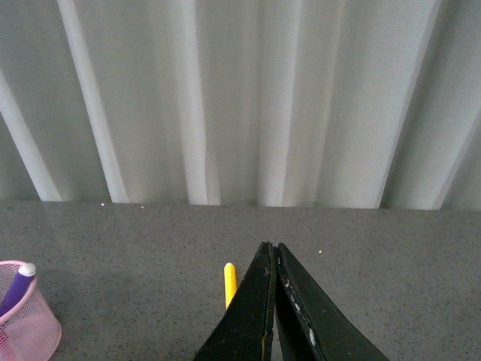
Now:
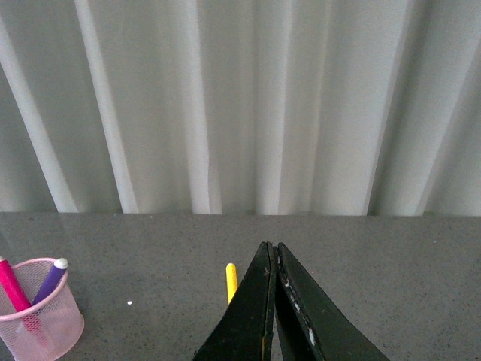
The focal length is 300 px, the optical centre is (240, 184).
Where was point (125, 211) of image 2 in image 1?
[114, 200]
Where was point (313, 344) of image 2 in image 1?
on the gripper
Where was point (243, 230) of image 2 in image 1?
[244, 224]
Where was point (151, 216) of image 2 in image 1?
[142, 206]
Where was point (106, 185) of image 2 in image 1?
[93, 172]
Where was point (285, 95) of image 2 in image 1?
[295, 71]
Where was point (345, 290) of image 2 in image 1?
[358, 296]
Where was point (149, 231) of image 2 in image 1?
[140, 223]
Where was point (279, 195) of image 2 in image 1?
[284, 185]
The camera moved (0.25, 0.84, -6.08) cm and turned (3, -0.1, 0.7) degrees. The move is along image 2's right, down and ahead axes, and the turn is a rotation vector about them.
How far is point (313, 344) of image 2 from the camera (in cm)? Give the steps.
In image 1: it moves with the camera, so can't triangulate
Depth ≈ 5.9 cm
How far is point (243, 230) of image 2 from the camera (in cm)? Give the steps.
In image 1: (244, 224)
Lens distortion: small
Corrected for the turn = (244, 224) rotated by (-3, 0.1, -0.7) degrees = (245, 240)
Shift in y = 240 - 230 = 10 px
Pixels from centre = 240 - 184 = 56 px
Depth = (focal length · move down - pixels from centre · move ahead) / shift = (300 · 0.84 - 56 · (-6.08)) / 10 = (252 - (-340.48)) / 10 = 592.48 / 10 = 59.2 cm
